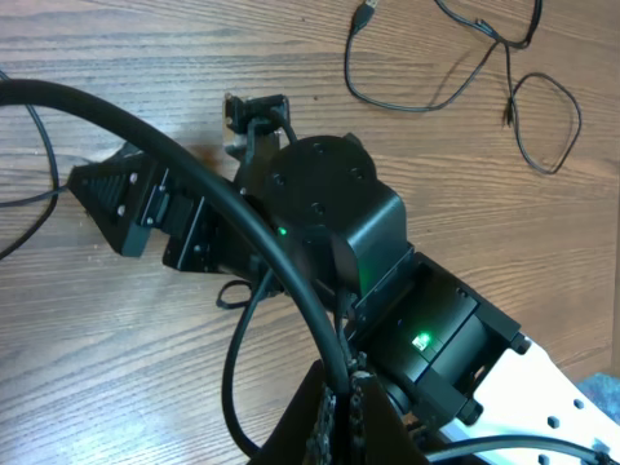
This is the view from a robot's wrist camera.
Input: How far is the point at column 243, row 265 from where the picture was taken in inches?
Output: Roughly 10.9 in from the viewpoint.
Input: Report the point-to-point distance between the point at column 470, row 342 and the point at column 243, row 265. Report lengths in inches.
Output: 5.8 in
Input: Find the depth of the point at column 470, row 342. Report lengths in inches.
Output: Close to 8.7 in.
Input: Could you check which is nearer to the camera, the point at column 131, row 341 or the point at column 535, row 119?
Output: I'd say the point at column 131, row 341.
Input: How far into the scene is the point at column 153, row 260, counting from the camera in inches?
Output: It's 16.0 in away.
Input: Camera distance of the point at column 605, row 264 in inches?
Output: It's roughly 30.6 in from the lens.
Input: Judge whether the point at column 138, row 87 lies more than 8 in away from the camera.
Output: yes
